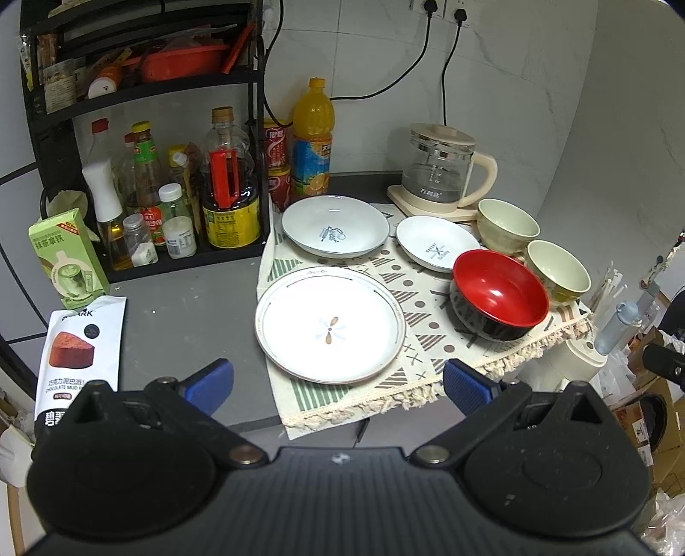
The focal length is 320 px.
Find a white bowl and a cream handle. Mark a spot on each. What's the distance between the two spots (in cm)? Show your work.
White bowl: pixel (332, 226), depth ≈ 62.5 cm
Cream handle: pixel (486, 161), depth ≈ 60.2 cm
Offset in the image plane ≈ 36.7 cm
Depth offset = 62.5 - 60.2 = 2.3 cm
Distance = √(offset in the image plane² + depth offset²) = √(36.7² + 2.3²) = 36.8 cm
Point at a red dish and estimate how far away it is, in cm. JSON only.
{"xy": [493, 282], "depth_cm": 49.2}
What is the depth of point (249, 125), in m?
0.541
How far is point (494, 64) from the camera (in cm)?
61.8
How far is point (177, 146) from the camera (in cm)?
44.7
